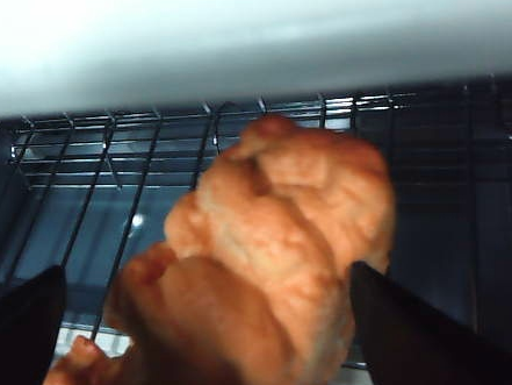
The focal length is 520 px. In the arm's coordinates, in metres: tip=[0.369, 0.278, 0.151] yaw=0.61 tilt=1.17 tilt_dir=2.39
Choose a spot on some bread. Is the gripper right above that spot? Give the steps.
Bread: pixel (279, 250)
Where the gripper would land: (210, 281)
Error right in the picture ~ 0.020 m
Error up in the picture ~ -0.002 m
Picture right, in the arm's axes = (cos(yaw), sin(yaw)) = (cos(0.61), sin(0.61)) = (0.820, 0.573)
Picture up, in the arm's axes = (-sin(yaw), cos(yaw)) = (-0.573, 0.820)
Move = error right * picture right + error up * picture up = 0.020 * (0.820, 0.573) + (-0.002) * (-0.573, 0.820) = (0.018, 0.010) m
New position = tip + move = (0.369, 0.278) + (0.018, 0.010) = (0.387, 0.288) m
Distance to move = sqrt(0.018**2 + 0.010**2) = 0.021 m
Lined up (within 0.02 m)? 0.021 >= 0.02, so no
